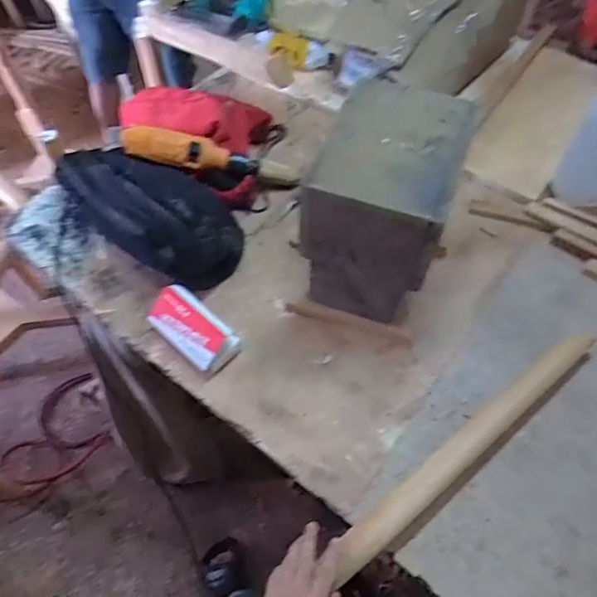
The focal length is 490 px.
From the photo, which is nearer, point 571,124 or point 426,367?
point 426,367

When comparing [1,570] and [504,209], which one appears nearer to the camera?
[504,209]

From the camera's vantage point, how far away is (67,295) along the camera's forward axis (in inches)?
32.27

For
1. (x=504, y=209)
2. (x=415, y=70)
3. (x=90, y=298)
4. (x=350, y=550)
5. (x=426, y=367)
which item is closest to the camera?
(x=350, y=550)

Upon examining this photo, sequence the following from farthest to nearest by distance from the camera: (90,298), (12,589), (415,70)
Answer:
(12,589) → (415,70) → (90,298)

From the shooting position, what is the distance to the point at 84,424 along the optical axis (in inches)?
56.62

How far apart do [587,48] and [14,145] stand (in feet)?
7.139

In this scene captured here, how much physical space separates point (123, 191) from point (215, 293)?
0.208 m

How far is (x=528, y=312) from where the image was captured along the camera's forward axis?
0.811m

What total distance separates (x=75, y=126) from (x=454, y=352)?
2.285m

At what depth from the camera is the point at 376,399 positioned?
2.387ft

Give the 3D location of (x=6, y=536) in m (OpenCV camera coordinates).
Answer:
(-0.793, 0.644, 1.331)

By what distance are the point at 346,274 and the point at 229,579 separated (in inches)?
37.10

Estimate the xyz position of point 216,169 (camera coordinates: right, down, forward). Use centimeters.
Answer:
(-14.8, -23.4, 89.0)

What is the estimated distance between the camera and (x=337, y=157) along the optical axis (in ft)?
1.927

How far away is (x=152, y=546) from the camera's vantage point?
132.5cm

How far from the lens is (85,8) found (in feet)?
5.068

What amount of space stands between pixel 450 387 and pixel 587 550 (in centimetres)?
25.2

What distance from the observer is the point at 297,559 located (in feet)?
1.885

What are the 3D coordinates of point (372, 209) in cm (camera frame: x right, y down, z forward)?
(8.2, -9.9, 54.5)

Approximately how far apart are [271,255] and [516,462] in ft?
1.572

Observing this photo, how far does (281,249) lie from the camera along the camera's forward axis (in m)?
0.841

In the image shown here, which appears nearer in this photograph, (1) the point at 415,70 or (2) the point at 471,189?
(2) the point at 471,189
